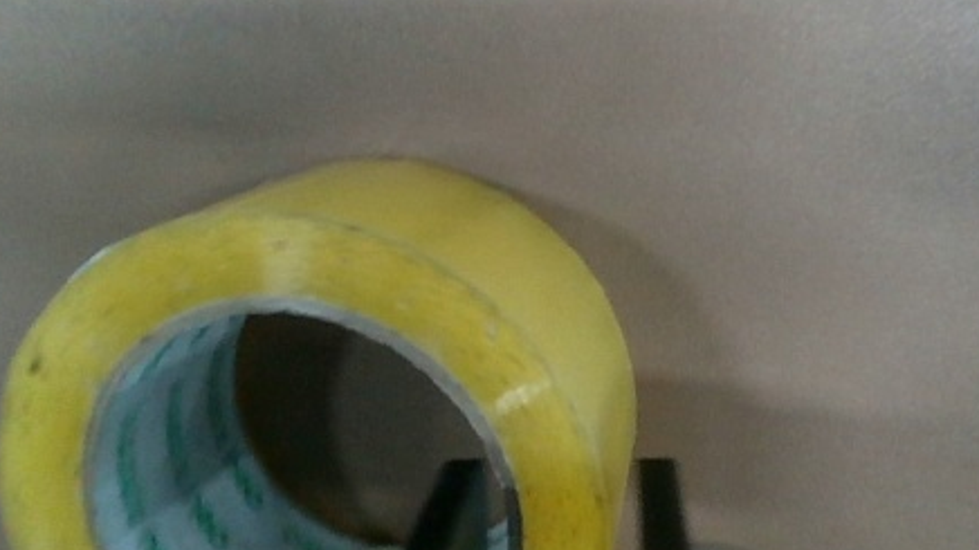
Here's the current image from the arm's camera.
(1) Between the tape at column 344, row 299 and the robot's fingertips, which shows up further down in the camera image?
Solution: the robot's fingertips
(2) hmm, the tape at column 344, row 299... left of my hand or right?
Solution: left
